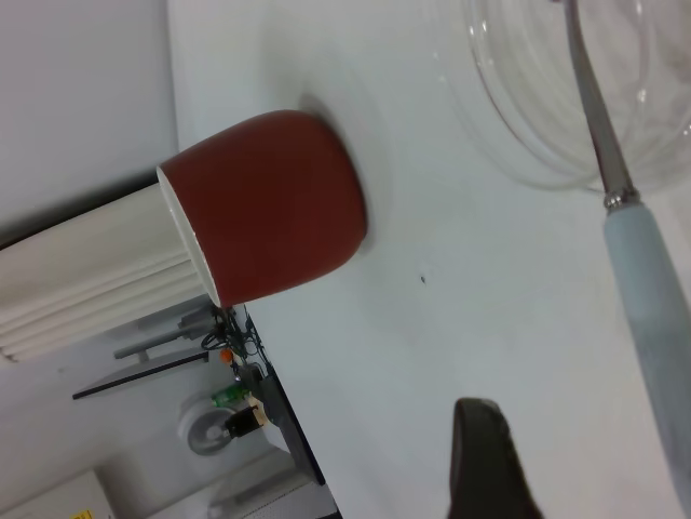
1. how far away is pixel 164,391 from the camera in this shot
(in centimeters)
It's roughly 301.9 centimeters from the lens.
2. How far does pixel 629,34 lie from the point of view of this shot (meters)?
The camera is 0.150 meters from pixel 629,34.
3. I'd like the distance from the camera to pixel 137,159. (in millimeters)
It's 917 millimeters away.
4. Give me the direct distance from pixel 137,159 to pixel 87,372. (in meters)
They're about 1.951 meters apart.
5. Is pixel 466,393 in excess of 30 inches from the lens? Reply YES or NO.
NO.
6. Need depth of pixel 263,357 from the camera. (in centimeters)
Around 156.2 centimeters.
